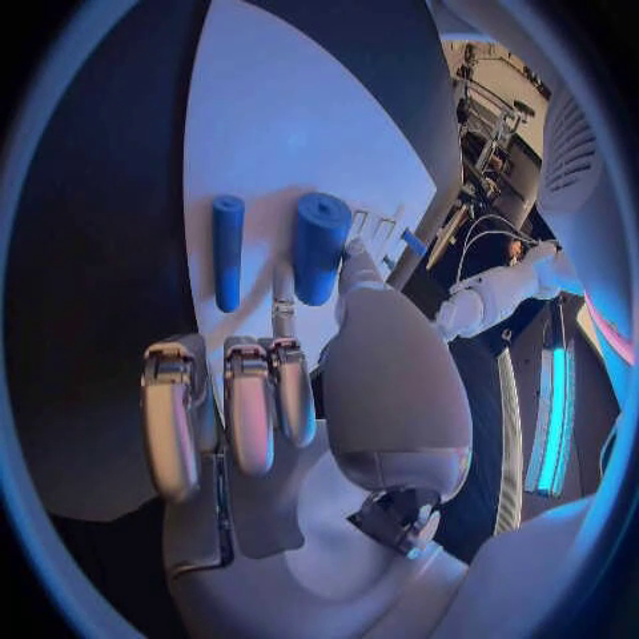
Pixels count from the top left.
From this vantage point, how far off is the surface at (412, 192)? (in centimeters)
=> 19.8 centimeters.
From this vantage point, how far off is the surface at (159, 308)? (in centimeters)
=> 7.7 centimeters.
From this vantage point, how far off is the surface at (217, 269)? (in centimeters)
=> 7.8 centimeters.
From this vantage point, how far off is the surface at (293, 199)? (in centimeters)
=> 9.8 centimeters.
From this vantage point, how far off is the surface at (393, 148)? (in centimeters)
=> 12.2 centimeters.
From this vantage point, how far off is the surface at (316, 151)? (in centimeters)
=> 8.5 centimeters.
